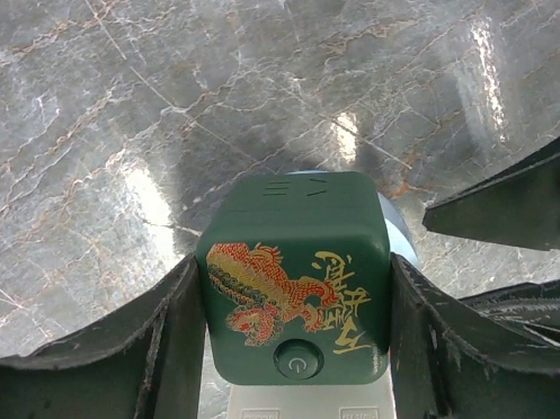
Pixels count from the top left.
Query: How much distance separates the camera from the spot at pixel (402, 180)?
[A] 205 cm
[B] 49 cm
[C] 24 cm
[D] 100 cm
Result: C
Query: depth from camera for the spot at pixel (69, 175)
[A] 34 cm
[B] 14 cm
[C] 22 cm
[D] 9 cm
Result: C
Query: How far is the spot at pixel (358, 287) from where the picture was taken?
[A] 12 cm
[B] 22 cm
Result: A
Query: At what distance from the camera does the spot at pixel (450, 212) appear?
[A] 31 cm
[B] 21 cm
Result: B
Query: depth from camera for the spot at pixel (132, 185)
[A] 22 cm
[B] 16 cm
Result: A
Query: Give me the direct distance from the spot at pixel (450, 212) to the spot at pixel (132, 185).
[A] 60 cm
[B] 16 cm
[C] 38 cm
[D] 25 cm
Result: B
